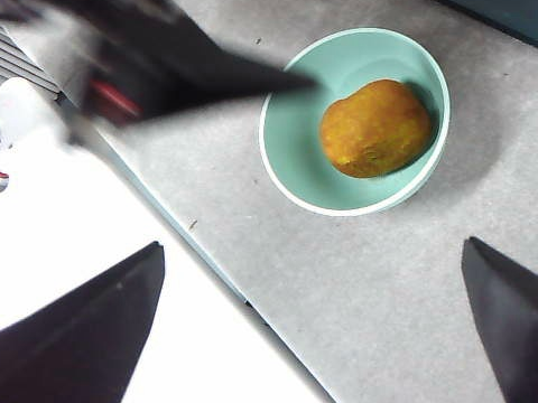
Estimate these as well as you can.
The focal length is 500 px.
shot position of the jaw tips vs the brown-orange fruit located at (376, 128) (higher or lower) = Lower
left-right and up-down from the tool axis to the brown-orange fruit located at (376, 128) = Right 3.7 cm and down 3.5 cm
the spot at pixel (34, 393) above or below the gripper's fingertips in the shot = Below
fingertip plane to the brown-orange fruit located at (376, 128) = 18.0 cm
